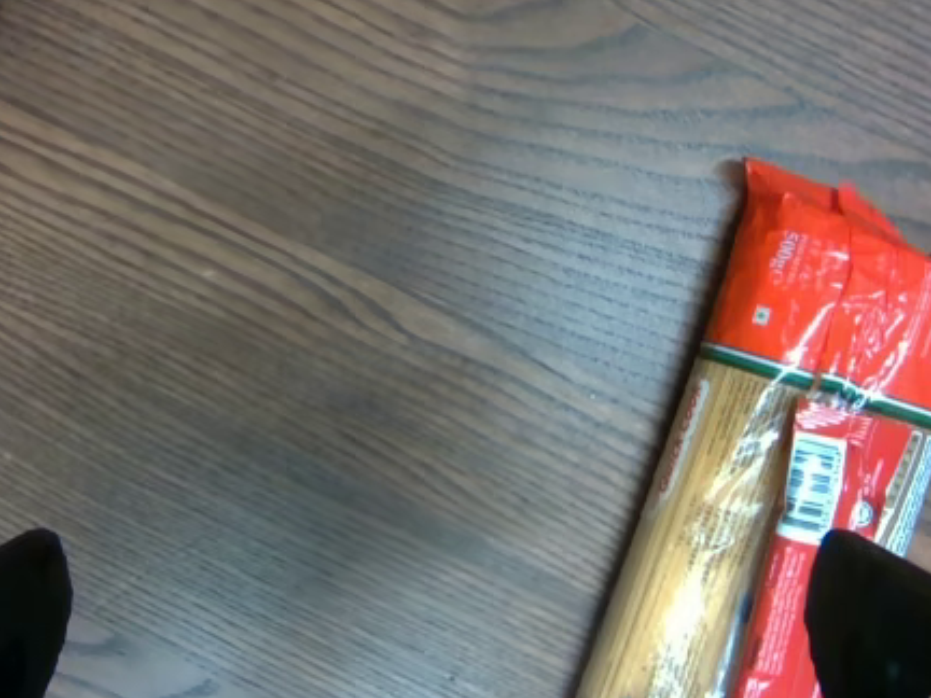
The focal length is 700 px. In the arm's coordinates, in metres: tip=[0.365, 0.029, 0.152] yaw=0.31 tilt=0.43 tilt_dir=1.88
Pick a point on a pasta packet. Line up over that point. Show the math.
Pasta packet: pixel (843, 313)
Where the gripper would land: (426, 406)
Error right in the image: about 0.130 m
Error up in the image: about 0.035 m
Image right, in the arm's axes = (cos(yaw), sin(yaw)) = (cos(0.31), sin(0.31)) = (0.952, 0.305)
Image up, in the arm's axes = (-sin(yaw), cos(yaw)) = (-0.305, 0.952)
Move = error right * image right + error up * image up = 0.130 * (0.952, 0.305) + 0.035 * (-0.305, 0.952) = (0.113, 0.073) m
Target = tip + move = (0.365, 0.029) + (0.113, 0.073) = (0.478, 0.102) m
Distance to move = sqrt(0.113^2 + 0.073^2) = 0.135 m
Lined up to begin with (within 0.02 m)? 0.135 >= 0.02, so no
